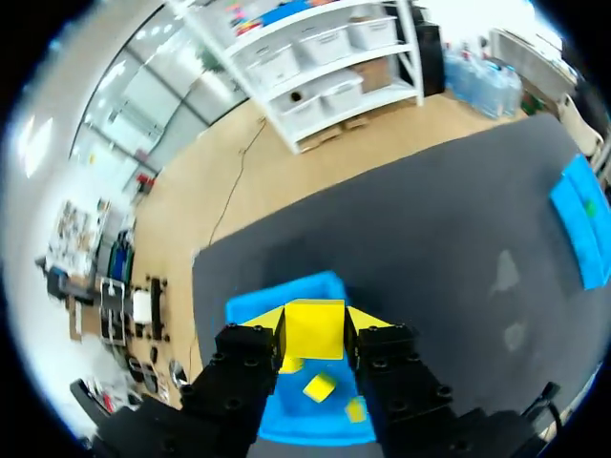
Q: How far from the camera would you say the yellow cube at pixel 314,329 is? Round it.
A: about 0.11 metres
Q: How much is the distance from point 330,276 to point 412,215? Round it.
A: about 0.16 metres
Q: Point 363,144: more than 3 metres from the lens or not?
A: no
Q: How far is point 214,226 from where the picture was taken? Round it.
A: about 1.56 metres
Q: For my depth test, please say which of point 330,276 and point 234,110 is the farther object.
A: point 234,110
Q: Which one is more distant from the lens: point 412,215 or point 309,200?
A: point 309,200
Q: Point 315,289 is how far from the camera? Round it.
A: about 0.24 metres
